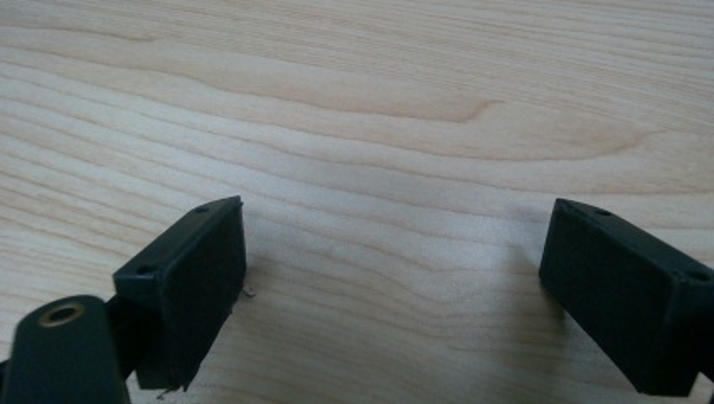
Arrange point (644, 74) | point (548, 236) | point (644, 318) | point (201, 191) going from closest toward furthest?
point (644, 318) → point (548, 236) → point (201, 191) → point (644, 74)

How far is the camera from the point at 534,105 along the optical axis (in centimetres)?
12.9

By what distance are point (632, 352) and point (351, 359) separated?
0.193 feet

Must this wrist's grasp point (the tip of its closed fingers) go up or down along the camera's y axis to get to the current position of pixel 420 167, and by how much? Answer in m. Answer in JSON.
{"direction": "up", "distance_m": 0.018}

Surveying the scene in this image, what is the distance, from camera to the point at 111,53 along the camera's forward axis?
0.144 meters

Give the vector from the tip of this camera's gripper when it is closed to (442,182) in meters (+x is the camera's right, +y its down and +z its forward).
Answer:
(0.018, -0.013, 0.003)

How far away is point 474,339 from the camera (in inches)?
3.72

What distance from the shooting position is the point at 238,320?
0.318ft

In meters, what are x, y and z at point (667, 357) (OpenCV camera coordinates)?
(0.051, 0.026, 0.060)

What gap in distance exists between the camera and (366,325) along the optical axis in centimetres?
9.6

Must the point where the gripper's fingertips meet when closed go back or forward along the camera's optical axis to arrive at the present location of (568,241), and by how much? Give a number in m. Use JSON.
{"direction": "back", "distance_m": 0.032}

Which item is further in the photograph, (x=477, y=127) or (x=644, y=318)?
(x=477, y=127)

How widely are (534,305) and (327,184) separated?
0.225 ft

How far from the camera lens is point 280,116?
128 mm

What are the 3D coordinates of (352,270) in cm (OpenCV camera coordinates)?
(-0.1, 1.9, 10.3)

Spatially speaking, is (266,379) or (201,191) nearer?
(266,379)

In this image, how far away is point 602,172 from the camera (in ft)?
0.382

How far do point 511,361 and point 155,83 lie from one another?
0.487 ft

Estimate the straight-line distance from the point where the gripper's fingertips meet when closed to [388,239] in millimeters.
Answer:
7

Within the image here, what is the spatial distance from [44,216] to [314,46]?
108mm

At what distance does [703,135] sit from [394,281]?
0.117 meters

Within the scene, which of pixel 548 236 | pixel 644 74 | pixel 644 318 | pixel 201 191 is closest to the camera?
pixel 644 318

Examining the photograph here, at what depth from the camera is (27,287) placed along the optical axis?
0.332 ft

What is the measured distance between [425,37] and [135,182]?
118mm

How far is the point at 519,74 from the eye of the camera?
0.136m

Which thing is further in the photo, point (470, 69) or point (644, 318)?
point (470, 69)

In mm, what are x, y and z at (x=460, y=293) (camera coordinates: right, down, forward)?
(28, 25, 100)
